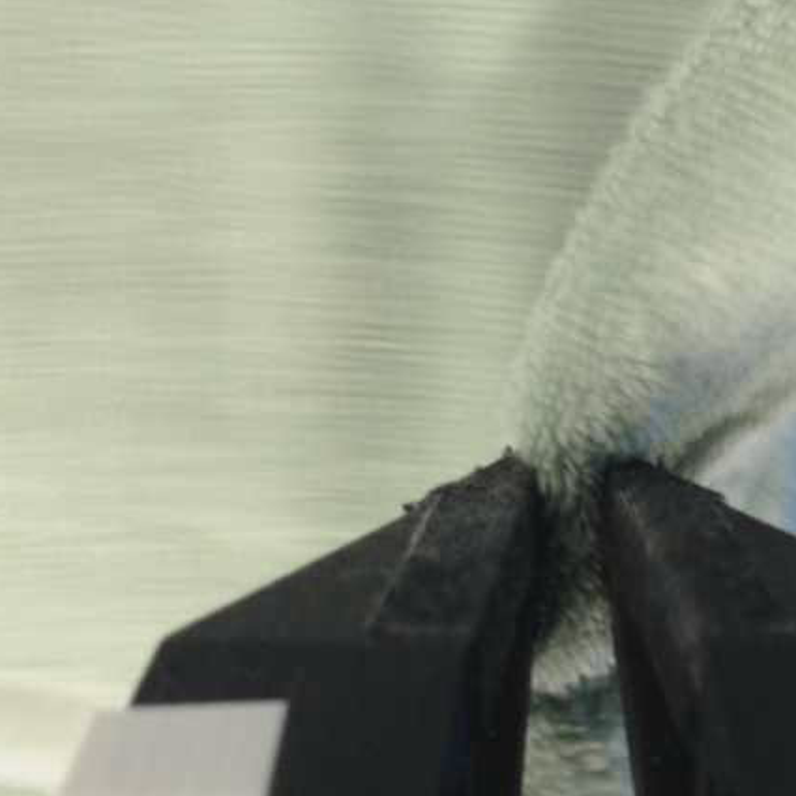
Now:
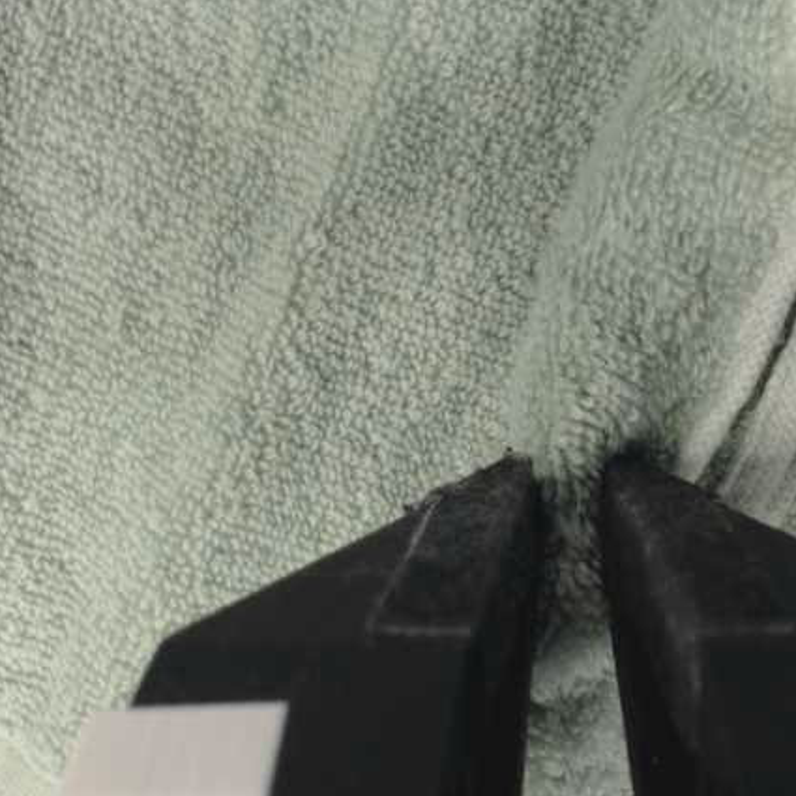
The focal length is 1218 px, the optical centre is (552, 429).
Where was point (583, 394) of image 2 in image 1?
moved
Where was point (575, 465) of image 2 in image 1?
moved
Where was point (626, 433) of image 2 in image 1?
moved
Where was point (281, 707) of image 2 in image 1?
on the gripper
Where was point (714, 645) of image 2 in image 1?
on the gripper
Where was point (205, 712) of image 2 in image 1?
on the gripper
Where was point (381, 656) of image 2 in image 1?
on the gripper
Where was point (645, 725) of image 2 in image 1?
on the gripper
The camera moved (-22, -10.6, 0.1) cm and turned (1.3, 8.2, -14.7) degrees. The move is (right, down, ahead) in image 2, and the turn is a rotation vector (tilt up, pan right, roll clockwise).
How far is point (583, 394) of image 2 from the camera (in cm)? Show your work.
Match in image 1: it moved, so can't triangulate
Depth ≈ 15.2 cm
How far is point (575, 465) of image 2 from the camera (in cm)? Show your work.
Match in image 1: it moved, so can't triangulate
Depth ≈ 14.7 cm
